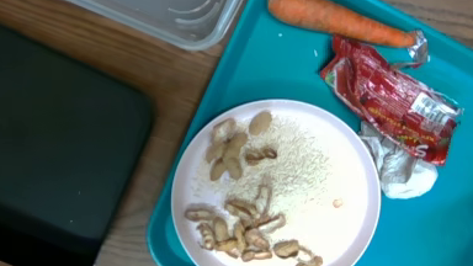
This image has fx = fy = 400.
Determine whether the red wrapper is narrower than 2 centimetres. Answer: Nope
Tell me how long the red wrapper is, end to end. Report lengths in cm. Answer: 12.3 centimetres
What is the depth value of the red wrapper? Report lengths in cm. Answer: 34.6 centimetres
